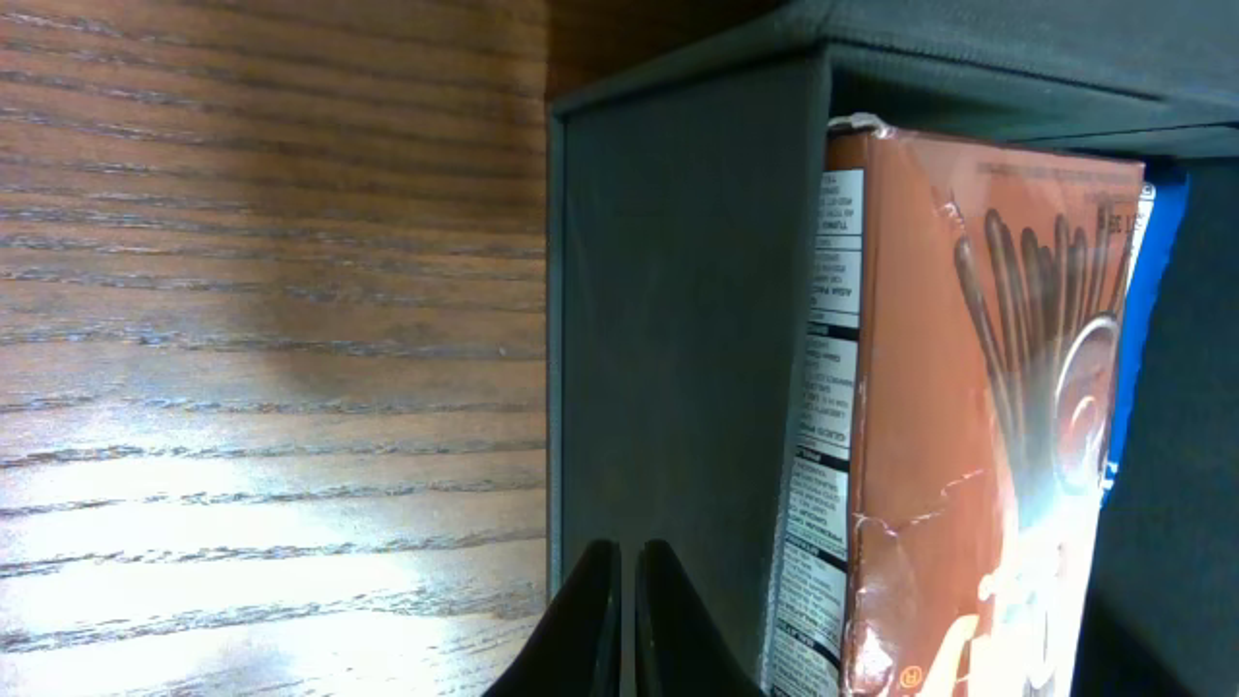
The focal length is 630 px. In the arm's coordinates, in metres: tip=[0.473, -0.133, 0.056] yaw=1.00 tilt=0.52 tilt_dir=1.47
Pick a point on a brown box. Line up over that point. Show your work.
Brown box: at (974, 233)
Spot straight below the gripper: (497, 435)
Offset right in the image ≈ 0.039 m
Offset up in the image ≈ 0.051 m
Image right, in the arm's axes = (cos(yaw), sin(yaw)) = (cos(1.00), sin(1.00)) = (0.540, 0.841)
Image up, in the arm's axes = (-sin(yaw), cos(yaw)) = (-0.841, 0.540)
Move = offset right · image right + offset up · image up = 0.039 · (0.540, 0.841) + 0.051 · (-0.841, 0.540) = (-0.022, 0.060) m
New position = tip + move = (0.473, -0.133) + (-0.022, 0.060) = (0.451, -0.073) m
Distance to move = √((-0.022)² + 0.060²) = 0.064 m
Lined up before the move (within 0.02 m)? 0.064 ≥ 0.02, so no
